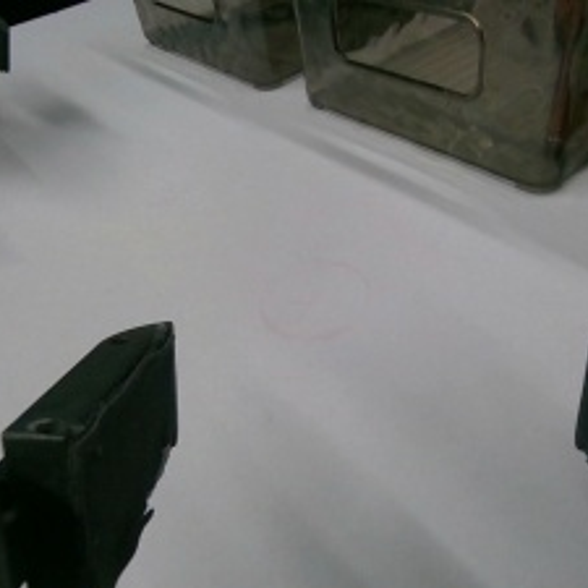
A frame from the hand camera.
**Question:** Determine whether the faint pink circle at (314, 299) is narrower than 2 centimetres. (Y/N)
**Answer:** N

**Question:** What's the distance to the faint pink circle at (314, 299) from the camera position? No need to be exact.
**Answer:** Looks like 20 centimetres.

